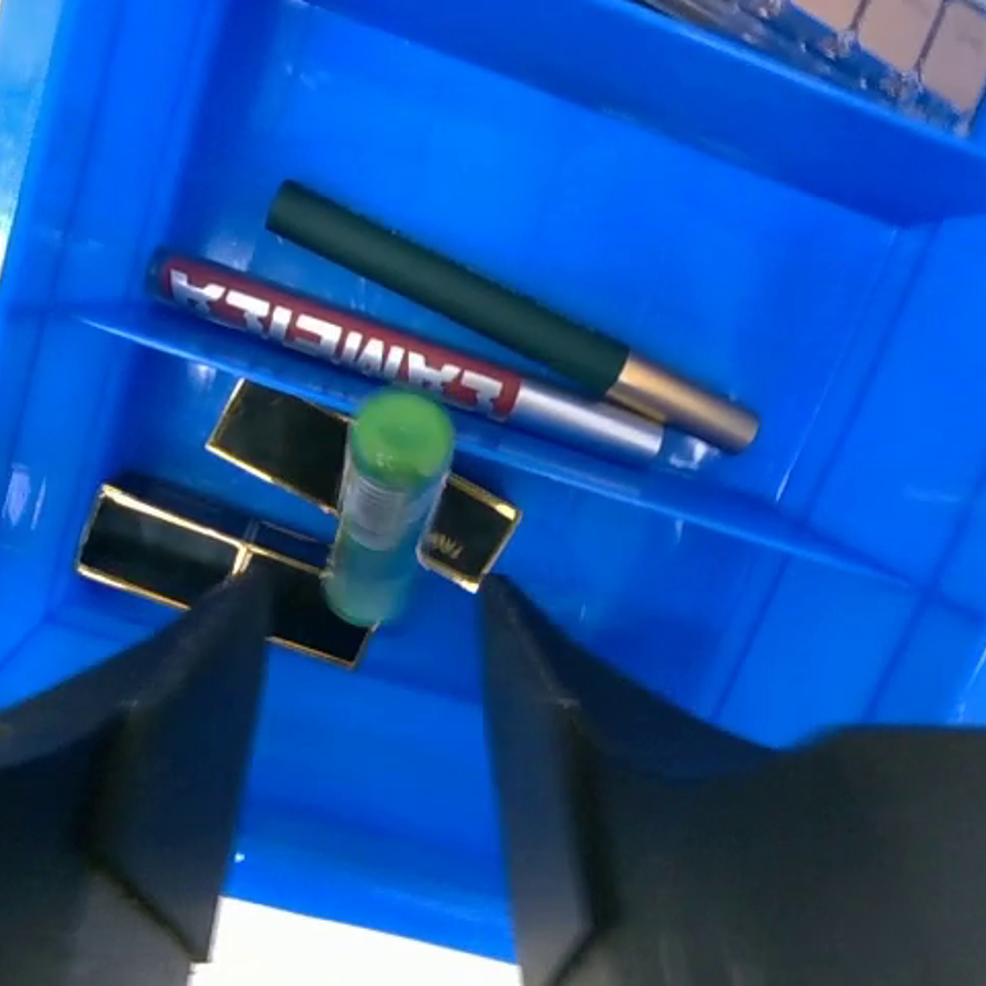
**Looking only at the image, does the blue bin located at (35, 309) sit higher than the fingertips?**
yes

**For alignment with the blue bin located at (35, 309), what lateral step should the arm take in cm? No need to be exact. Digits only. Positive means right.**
-6

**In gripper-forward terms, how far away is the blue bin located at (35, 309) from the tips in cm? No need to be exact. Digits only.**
3

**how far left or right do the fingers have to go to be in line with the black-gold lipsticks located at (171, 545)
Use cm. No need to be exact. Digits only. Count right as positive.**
-5

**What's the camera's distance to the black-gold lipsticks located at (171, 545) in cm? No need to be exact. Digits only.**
19

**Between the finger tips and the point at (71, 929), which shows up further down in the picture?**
the point at (71, 929)

